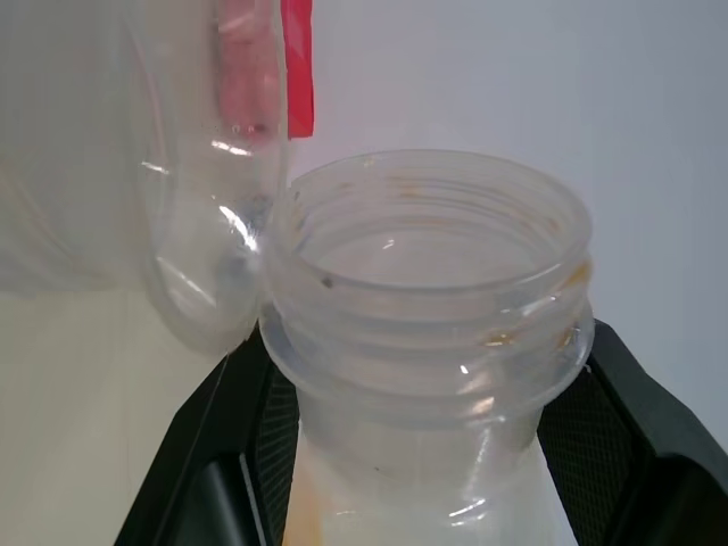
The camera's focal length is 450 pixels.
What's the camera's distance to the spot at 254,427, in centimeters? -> around 6.1 centimeters
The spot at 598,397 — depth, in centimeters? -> around 6.6 centimeters
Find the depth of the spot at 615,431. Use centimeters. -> around 6.3 centimeters
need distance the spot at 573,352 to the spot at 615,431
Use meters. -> around 0.013 meters
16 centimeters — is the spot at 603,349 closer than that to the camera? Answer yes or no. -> yes
